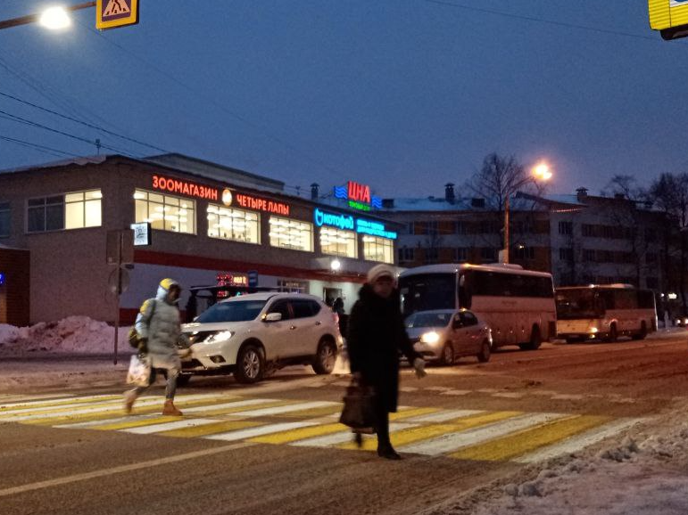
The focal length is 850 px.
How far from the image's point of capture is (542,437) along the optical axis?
10.1 metres

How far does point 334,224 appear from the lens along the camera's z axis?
59976 mm

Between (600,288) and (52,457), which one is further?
(600,288)

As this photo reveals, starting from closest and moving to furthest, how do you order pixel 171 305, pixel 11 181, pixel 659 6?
1. pixel 659 6
2. pixel 171 305
3. pixel 11 181

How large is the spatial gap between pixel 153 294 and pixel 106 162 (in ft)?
23.1

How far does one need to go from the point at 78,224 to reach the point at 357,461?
3732 cm

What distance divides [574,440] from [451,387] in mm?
7507

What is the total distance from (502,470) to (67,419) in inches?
251

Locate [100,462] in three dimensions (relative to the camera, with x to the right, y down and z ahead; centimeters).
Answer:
(-229, 194, 783)

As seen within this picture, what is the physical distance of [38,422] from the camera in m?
11.0

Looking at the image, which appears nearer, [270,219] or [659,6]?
[659,6]

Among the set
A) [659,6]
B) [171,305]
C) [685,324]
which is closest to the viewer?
[659,6]

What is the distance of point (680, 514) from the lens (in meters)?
5.24

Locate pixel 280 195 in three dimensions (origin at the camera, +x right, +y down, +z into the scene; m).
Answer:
(-4.02, -3.92, 54.01)

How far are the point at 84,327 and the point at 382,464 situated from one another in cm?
3157

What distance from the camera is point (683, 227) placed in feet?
263

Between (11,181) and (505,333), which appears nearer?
(505,333)

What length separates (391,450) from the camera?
8323mm

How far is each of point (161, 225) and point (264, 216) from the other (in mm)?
9848

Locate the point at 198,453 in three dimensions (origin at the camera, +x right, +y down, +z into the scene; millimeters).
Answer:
(-1464, 1976, 8478)

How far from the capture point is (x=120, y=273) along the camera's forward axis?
22.5 metres

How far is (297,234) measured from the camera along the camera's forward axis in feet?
185

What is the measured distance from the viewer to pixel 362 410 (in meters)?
8.25
